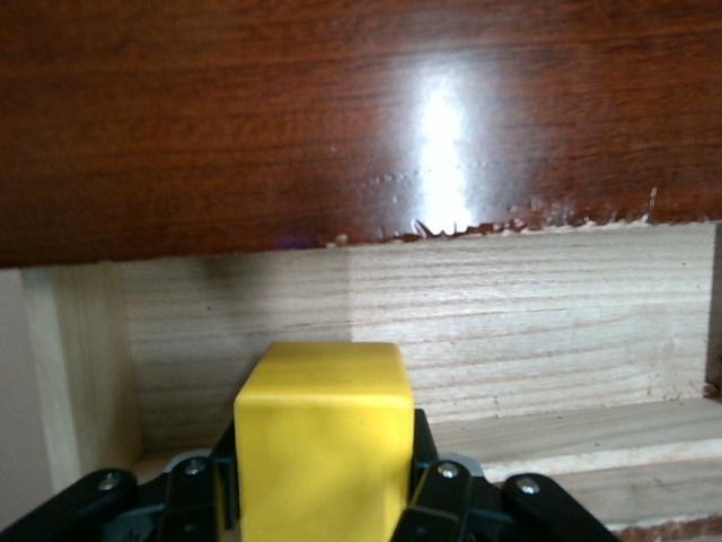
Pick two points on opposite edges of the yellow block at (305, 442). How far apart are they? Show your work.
Real span ≈ 5.0 cm
Edge pixels: (237, 442), (412, 442)
Apparent span = 412 − 237 = 175 px
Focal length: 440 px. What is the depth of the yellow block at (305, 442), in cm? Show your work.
Depth = focal length × real span / apparent span = 440 × 5.0 / 175 = 12.6 cm
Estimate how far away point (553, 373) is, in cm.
22.4
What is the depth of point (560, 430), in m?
0.209
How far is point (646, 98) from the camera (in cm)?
12.4
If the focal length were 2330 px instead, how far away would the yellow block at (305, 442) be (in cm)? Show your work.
Depth = focal length × real span / apparent span = 2330 × 5.0 / 175 = 66.6 cm
